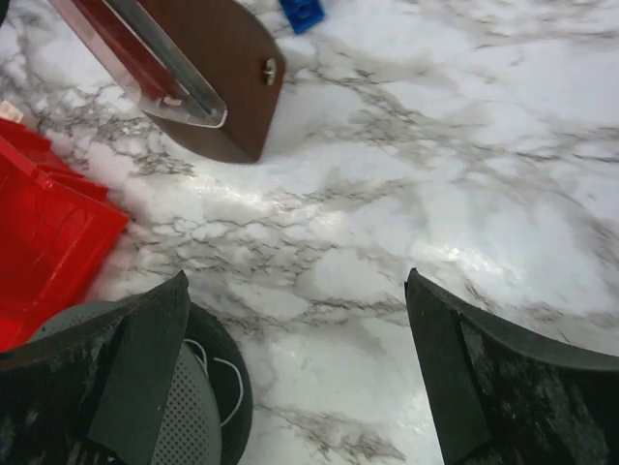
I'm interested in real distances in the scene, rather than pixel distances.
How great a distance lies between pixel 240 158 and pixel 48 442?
284 millimetres

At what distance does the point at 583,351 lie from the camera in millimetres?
76

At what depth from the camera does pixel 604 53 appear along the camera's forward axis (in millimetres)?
289

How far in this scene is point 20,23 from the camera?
0.417 meters

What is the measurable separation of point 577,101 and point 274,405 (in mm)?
353

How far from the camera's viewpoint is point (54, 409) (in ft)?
0.233

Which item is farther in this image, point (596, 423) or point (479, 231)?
point (479, 231)

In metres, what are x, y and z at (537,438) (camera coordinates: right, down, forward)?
(0.039, 0.036, 0.066)

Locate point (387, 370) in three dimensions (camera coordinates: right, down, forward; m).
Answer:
(0.063, 0.113, 0.315)

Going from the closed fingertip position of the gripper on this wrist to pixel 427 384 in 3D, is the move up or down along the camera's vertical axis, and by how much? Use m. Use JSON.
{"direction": "down", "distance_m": 0.029}

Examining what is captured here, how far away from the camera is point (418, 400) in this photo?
30.8cm

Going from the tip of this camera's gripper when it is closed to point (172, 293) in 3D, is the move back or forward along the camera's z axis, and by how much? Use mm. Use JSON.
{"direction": "back", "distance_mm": 19}

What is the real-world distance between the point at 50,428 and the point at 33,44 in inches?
19.40

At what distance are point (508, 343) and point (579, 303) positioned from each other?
0.263m

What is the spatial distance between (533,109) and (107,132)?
395 mm

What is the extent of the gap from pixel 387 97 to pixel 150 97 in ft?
0.624

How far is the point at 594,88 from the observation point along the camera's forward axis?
11.40 inches

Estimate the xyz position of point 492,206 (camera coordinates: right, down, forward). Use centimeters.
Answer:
(14.4, -2.2, 30.2)

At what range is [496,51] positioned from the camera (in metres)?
0.307

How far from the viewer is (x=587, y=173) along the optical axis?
28.8cm

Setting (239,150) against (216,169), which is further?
(216,169)

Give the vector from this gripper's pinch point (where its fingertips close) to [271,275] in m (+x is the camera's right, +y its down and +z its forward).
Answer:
(-0.030, 0.017, 0.191)

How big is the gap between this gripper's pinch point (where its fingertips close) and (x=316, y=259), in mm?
183

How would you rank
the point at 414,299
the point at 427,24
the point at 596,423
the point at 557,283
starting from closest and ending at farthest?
the point at 596,423 < the point at 414,299 < the point at 557,283 < the point at 427,24

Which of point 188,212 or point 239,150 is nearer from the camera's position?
point 239,150

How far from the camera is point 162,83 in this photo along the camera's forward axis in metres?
0.254

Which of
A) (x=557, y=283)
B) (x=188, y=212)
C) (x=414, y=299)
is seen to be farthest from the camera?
(x=188, y=212)
